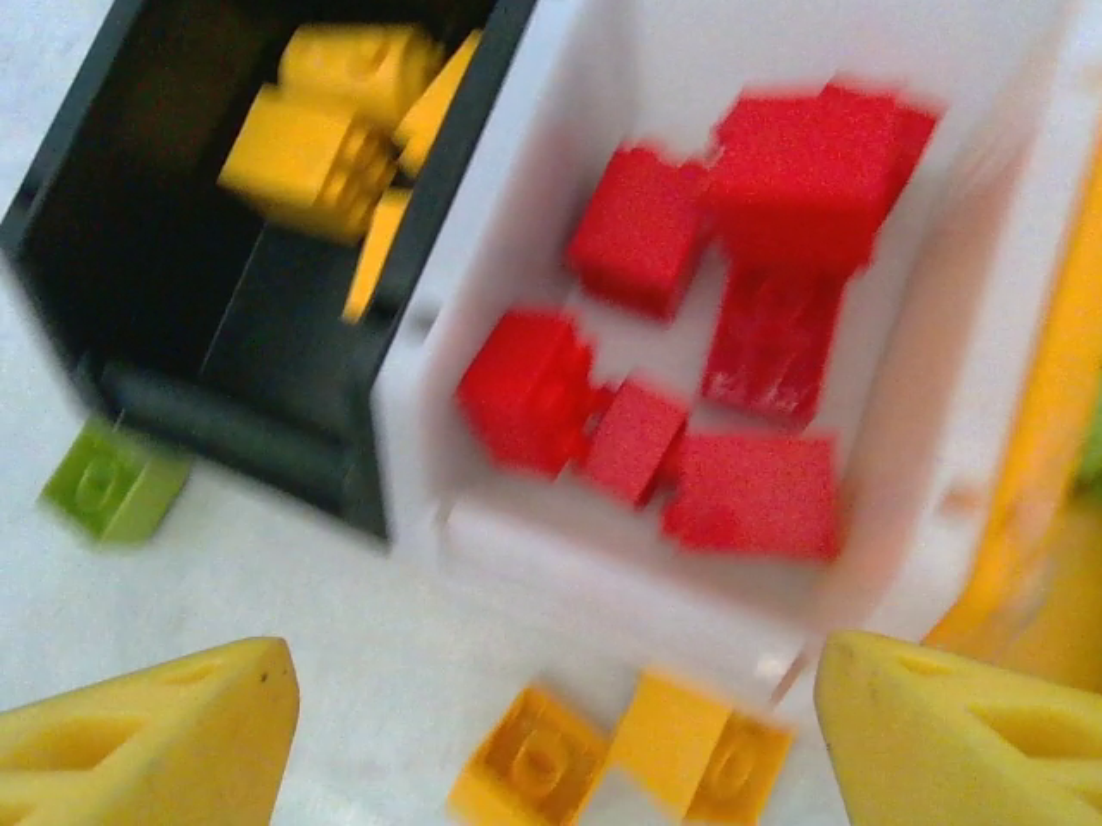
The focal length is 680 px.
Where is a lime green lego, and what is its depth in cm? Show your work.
Position in the image: (116, 486)
Endpoints: (69, 452), (164, 514)
Apparent span = sqrt((164 - 69)**2 + (514 - 452)**2) = 113 px
True span ~ 3.7 cm
Depth = focal length * true span / apparent span = 680 * 3.7 / 113 = 22.3 cm
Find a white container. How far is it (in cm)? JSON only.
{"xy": [942, 319], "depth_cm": 15.2}
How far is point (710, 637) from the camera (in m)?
0.159
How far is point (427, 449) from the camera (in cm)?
15.8
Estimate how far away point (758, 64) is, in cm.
19.5
